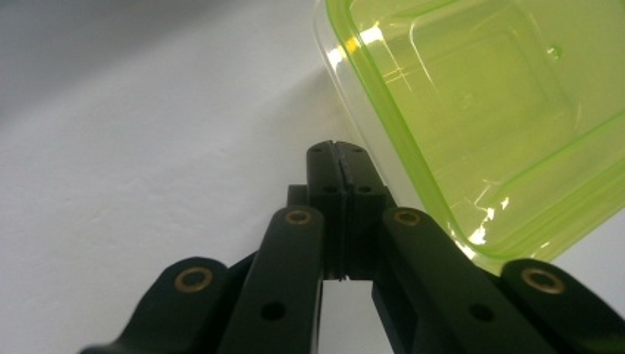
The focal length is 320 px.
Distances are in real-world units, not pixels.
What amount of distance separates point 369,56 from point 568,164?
0.390ft

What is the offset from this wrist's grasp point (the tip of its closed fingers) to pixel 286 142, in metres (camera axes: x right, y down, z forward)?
(-0.015, -0.010, 0.025)

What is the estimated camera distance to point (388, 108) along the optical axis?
0.131 m

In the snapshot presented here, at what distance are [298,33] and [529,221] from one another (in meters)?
0.138

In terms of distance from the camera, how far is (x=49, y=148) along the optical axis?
0.366ft

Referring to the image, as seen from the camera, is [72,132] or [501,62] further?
[501,62]

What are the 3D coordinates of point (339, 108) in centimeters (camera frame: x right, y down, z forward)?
(1.1, -2.9, 13.6)

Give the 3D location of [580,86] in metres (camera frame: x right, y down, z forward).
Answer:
(0.144, -0.049, 0.171)

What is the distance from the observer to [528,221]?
14.9 cm

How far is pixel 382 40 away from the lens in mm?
141

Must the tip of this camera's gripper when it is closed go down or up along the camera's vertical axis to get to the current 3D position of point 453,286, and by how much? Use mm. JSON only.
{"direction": "down", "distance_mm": 23}

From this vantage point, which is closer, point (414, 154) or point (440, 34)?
point (414, 154)

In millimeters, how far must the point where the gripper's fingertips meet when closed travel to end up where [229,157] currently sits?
42

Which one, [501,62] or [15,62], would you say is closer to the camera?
[15,62]

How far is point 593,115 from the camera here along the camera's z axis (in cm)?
17.0

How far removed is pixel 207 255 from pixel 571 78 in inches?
7.99

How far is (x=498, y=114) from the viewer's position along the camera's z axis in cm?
15.4

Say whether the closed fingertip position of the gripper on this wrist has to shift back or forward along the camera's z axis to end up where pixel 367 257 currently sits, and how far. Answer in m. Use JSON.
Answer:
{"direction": "back", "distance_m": 0.025}

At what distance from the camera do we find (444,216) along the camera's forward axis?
0.428 ft

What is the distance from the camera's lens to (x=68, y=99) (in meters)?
0.115

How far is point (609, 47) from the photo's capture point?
185mm

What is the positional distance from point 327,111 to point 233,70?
1.68 inches

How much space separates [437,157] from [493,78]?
0.055 metres

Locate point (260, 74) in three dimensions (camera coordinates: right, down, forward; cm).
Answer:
(-2.2, -4.3, 13.5)

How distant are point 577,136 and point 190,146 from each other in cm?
18.9
